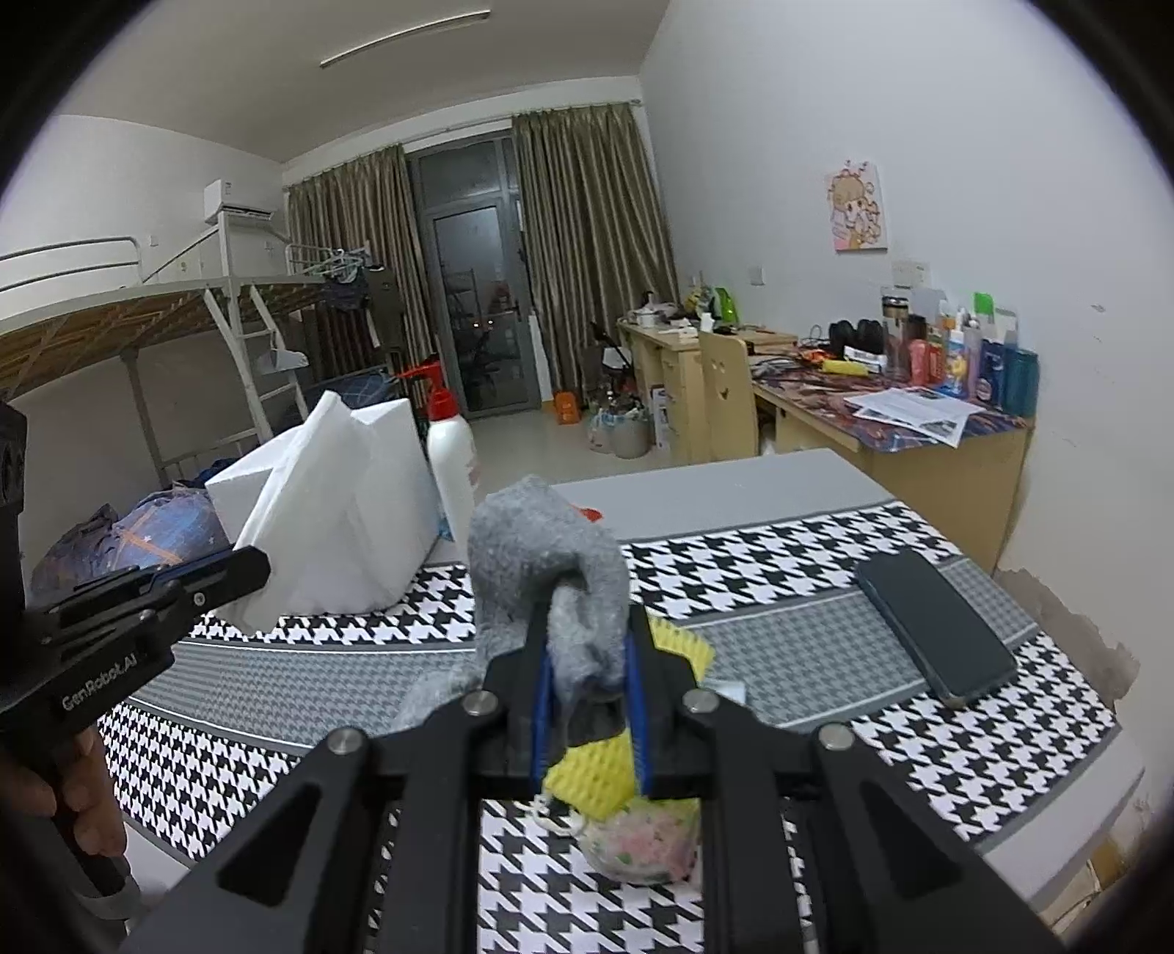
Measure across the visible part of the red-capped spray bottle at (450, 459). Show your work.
Real span ≈ 4.5 cm
Edge pixels: (430, 466), (476, 451)
Span in the image = sqrt((476 - 430)^2 + (466 - 451)^2) = 48 px
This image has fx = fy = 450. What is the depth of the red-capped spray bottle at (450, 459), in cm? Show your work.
Distance from the camera = focal length * real span / span in the image = 450 * 4.5 / 48 = 42.2 cm
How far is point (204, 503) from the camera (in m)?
1.164
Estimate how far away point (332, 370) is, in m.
3.555
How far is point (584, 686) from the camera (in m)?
0.095
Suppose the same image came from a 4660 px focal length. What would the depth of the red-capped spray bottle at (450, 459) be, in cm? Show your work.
Distance from the camera = focal length * real span / span in the image = 4660 * 4.5 / 48 = 436.9 cm
